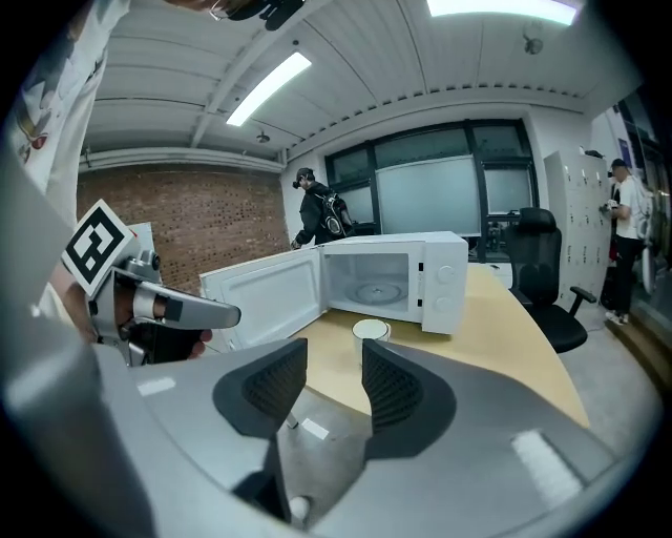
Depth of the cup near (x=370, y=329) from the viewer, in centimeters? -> 31.3 centimeters
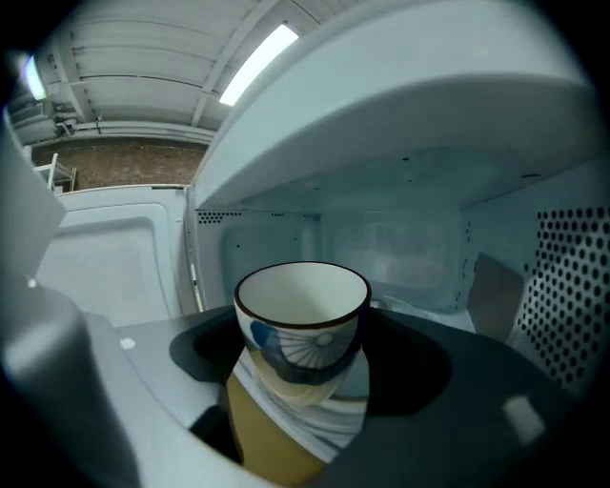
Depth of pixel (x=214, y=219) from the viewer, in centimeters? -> 16.1 centimeters
